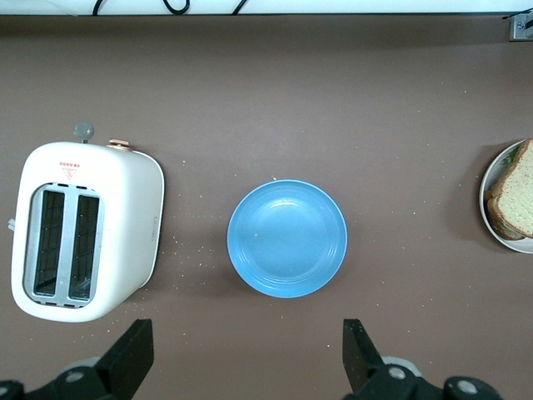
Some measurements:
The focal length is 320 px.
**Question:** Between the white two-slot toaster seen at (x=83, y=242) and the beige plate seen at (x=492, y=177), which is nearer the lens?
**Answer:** the white two-slot toaster

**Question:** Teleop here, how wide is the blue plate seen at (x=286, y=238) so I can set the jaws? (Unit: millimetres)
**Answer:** around 199 millimeters

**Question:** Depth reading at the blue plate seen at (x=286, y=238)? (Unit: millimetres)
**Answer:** around 550 millimeters

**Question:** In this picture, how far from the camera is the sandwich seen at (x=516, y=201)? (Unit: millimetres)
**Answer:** around 517 millimeters

